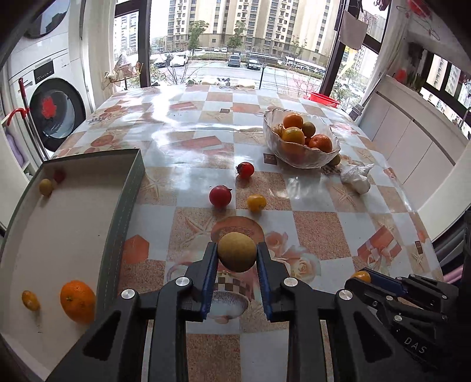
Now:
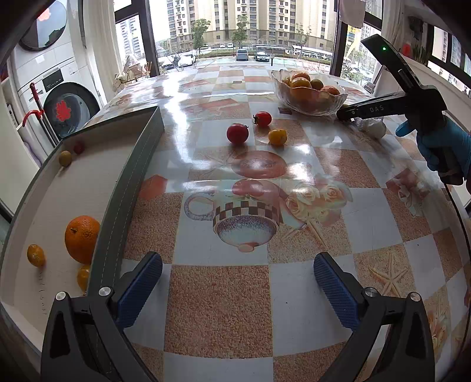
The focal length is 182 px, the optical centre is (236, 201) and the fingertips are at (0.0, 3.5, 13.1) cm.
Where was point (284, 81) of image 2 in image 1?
[276, 131]
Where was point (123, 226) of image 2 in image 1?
[112, 294]
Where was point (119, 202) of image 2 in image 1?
[107, 270]
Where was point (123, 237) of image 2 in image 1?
[113, 302]
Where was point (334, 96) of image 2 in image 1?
[326, 153]
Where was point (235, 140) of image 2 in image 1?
[216, 204]
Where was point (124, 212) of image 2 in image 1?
[111, 279]
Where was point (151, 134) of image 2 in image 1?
[132, 186]
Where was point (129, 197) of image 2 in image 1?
[115, 262]
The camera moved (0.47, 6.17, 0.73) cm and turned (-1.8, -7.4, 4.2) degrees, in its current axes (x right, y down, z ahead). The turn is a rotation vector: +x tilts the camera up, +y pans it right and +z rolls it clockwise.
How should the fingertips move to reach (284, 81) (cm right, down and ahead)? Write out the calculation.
Match in image 1: (276, 131)
Lens distortion: too large to triangulate
Estimated depth: about 21.6 cm
Right of the camera: about 6.9 cm
Down from the camera: about -17.4 cm
Offset = (right, down, depth) - fingertips = (6.9, -17.4, 21.6) - (0.0, 3.5, 13.1) = (6.9, -20.9, 8.5) cm
Is that point where the fingertips would close? no
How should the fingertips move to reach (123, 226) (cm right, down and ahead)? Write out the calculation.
Match in image 1: (112, 294)
Lens distortion: too large to triangulate
Estimated depth: about 12.0 cm
Right of the camera: about -8.8 cm
Down from the camera: about 2.0 cm
Offset = (right, down, depth) - fingertips = (-8.8, 2.0, 12.0) - (0.0, 3.5, 13.1) = (-8.8, -1.5, -1.1) cm
Is that point where the fingertips would close? no
